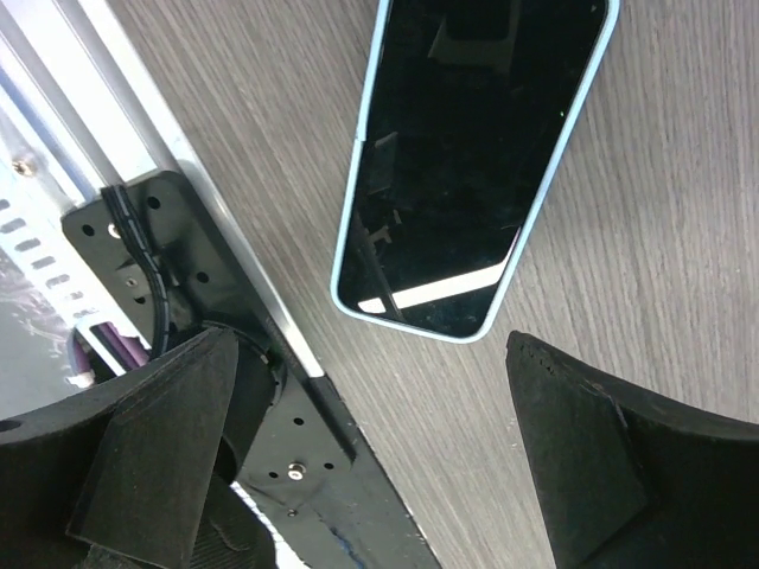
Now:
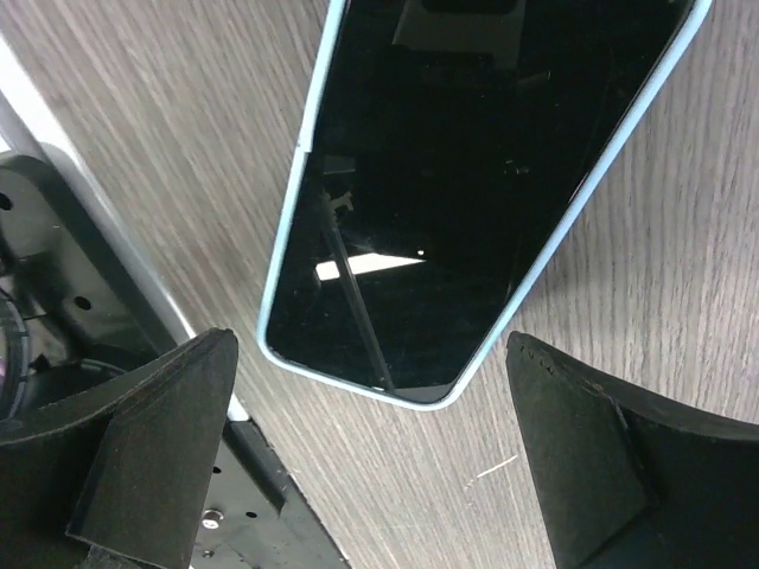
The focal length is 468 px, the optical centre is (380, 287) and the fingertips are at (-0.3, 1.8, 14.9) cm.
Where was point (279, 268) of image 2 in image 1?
[346, 230]
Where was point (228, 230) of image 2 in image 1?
[306, 211]
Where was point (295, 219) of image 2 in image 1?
[357, 191]
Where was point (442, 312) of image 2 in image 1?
[470, 255]
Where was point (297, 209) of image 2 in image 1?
[357, 183]
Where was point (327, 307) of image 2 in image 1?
[383, 260]
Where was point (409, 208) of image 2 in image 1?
[436, 174]
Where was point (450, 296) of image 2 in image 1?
[473, 241]
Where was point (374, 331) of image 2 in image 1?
[419, 277]
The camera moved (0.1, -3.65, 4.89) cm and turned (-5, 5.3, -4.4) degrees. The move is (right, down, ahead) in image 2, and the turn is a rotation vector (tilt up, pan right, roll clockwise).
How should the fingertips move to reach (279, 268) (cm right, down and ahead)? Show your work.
Same point in image 1: (346, 230)
Lens distortion: small
Corrected for the turn = (346, 230) rotated by (5, -5.3, 4.4) degrees = (307, 183)
Parallax in y = 183 − 268 = -85 px
Pixels from centre = 183 − 287 = -104 px
Depth = (focal length × move down − pixels from centre × move ahead) ÷ parallax = (468 × (-3.65) − (-104) × 4.89) ÷ (-85) = (-1708.2 − (-508.56)) ÷ (-85) = -1199.64 ÷ (-85) = 14.1 cm
Right of the camera = (x − centre x) × depth ÷ focal length = (279 − 380) × 14.1 ÷ 468 = -3.0 cm
Down from the camera = (y − centre y) × depth ÷ focal length = (268 − 287) × 14.1 ÷ 468 = -0.6 cm
From the fingertips = (right, down, depth) − fingertips = (-3.0, -0.6, 14.1) − (-0.3, 1.8, 14.9) = (-2.7, -2.4, -0.8) cm
If I closed now, would that point be between the fingertips? no
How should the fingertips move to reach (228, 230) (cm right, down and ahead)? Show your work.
Same point in image 1: (306, 211)
Lens distortion: small
Corrected for the turn = (306, 211) rotated by (5, -5.3, 4.4) degrees = (267, 159)
Parallax in y = 159 − 230 = -71 px
Pixels from centre = 159 − 287 = -128 px
Depth = (focal length × move down − pixels from centre × move ahead) ÷ parallax = (468 × (-3.65) − (-128) × 4.89) ÷ (-71) = (-1708.2 − (-625.92)) ÷ (-71) = -1082.28 ÷ (-71) = 15.2 cm
Right of the camera = (x − centre x) × depth ÷ focal length = (228 − 380) × 15.2 ÷ 468 = -4.9 cm
Down from the camera = (y − centre y) × depth ÷ focal length = (230 − 287) × 15.2 ÷ 468 = -1.9 cm
From the fingertips = (right, down, depth) − fingertips = (-4.9, -1.9, 15.2) − (-0.3, 1.8, 14.9) = (-4.6, -3.7, 0.3) cm
If I closed now, would that point be between the fingertips? no
